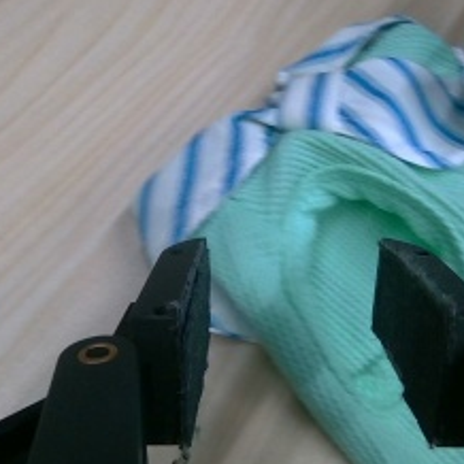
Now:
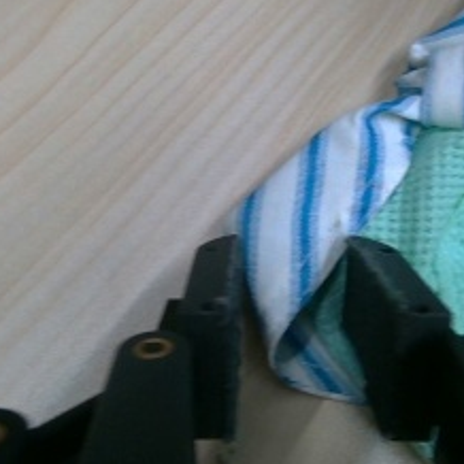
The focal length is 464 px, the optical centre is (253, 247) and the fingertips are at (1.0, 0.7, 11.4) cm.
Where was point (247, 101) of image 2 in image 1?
[163, 124]
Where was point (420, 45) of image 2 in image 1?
[284, 73]
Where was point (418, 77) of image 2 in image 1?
[279, 96]
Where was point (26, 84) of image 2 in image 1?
[0, 113]
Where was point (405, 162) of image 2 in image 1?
[262, 151]
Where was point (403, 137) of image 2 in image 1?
[261, 136]
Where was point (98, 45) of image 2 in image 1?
[55, 85]
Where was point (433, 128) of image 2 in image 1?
[283, 131]
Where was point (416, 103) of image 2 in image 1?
[273, 113]
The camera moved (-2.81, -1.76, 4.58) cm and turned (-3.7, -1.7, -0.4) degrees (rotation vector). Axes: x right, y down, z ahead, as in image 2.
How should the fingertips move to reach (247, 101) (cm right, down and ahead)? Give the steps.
Same point in image 1: (163, 124)
Lens distortion: small
Corrected for the turn = (163, 124) rotated by (3.7, 1.7, 0.4) degrees = (177, 91)
Parallax in x = 177 - 247 = -70 px
Pixels from centre = 177 - 253 = -76 px
Depth = (focal length · move right - pixels from centre · move ahead) / parallax = (464 · (-2.81) - (-76) · 4.58) / (-70) = (-1303.84 - (-348.08)) / (-70) = -955.76 / (-70) = 13.7 cm
Right of the camera = (x - centre x) · depth / focal length = (247 - 253) · 13.7 / 464 = -0.2 cm
Down from the camera = (y - centre y) · depth / focal length = (101 - 247) · 13.7 / 464 = -4.3 cm
Offset = (right, down, depth) - fingertips = (-0.2, -4.3, 13.7) - (1.0, 0.7, 11.4) = (-1.2, -5.0, 2.3) cm
Between the fingers? no
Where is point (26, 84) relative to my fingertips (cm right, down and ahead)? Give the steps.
Same point in image 1: (0, 113)
Lens distortion: small, but there's too little parallax to triangulate reliably
Estimated depth ≈ 13.4 cm
Right of the camera = (x - centre x) · depth / focal length = (26 - 253) · 13.4 / 464 = -6.6 cm
Down from the camera = (y - centre y) · depth / focal length = (84 - 247) · 13.4 / 464 = -4.7 cm
Offset = (right, down, depth) - fingertips = (-6.6, -4.7, 13.4) - (1.0, 0.7, 11.4) = (-7.6, -5.4, 2.0) cm
Between the fingers? no
